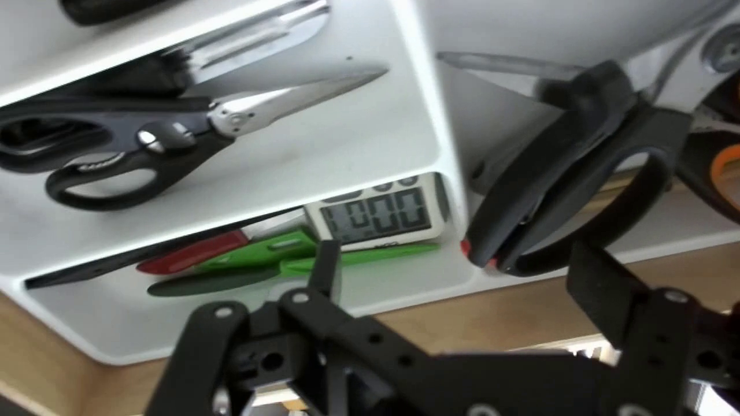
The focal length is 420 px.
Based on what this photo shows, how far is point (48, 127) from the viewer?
8.47 inches

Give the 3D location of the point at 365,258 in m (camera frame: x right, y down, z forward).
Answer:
(-0.005, 0.033, 0.286)

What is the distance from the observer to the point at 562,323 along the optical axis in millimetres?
238

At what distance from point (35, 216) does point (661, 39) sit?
362mm

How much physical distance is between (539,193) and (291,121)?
13.6 centimetres

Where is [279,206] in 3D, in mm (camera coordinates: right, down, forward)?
(-50, -2, 224)

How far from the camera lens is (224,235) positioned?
281 mm

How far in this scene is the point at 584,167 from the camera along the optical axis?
0.635 feet

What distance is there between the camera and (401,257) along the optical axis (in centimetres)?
28.8

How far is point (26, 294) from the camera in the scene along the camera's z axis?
0.260 m

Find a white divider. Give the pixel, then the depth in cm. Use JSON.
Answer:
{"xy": [428, 93], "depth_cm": 18.5}

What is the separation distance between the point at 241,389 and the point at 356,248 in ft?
0.556

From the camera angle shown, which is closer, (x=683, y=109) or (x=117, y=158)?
(x=683, y=109)

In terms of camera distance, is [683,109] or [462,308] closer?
[683,109]

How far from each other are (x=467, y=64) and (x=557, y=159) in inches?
2.34

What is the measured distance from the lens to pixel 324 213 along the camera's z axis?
0.259 metres

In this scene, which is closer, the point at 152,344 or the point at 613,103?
the point at 613,103

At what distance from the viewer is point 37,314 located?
0.271 m
